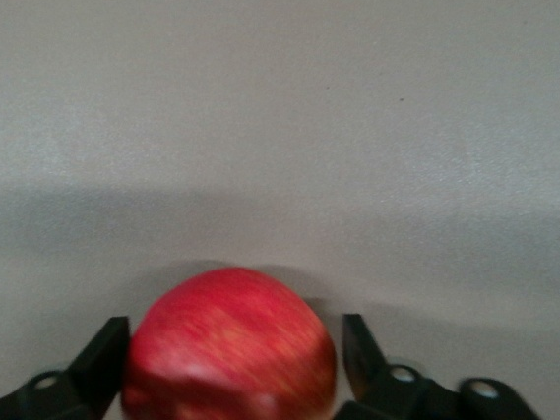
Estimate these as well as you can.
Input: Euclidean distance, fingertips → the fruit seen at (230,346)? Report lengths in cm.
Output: 4.5 cm
